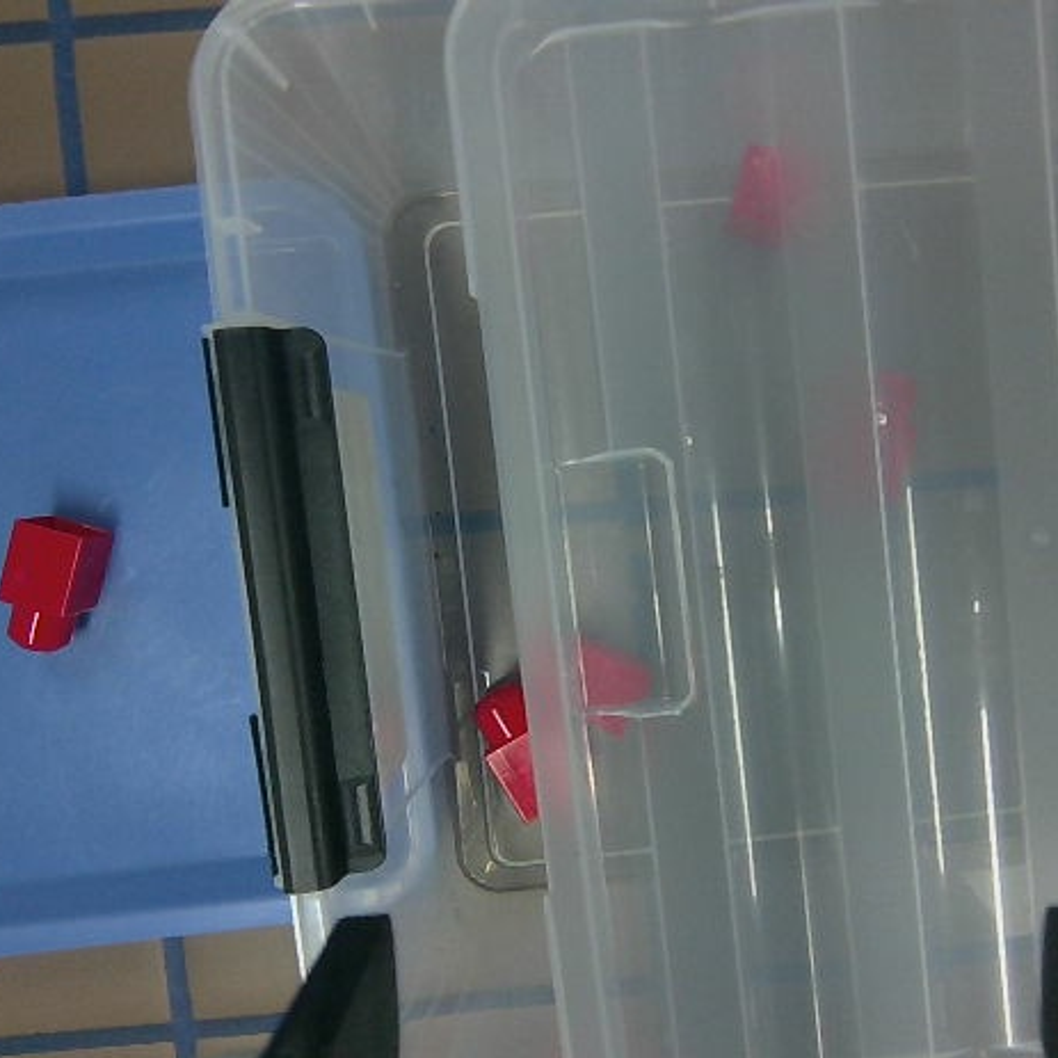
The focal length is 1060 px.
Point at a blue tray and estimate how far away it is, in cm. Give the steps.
Pixel: (97, 848)
Edge pixels: (9, 207), (89, 945)
Size in the image = sqrt((89 - 9)^2 + (945 - 207)^2) = 742 px
Actual size ≈ 32.7 cm
Distance = focal length * actual size / size in the image = 1060 * 32.7 / 742 = 46.7 cm
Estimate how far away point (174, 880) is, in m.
0.49
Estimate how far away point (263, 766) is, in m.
0.33
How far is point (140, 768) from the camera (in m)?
0.49
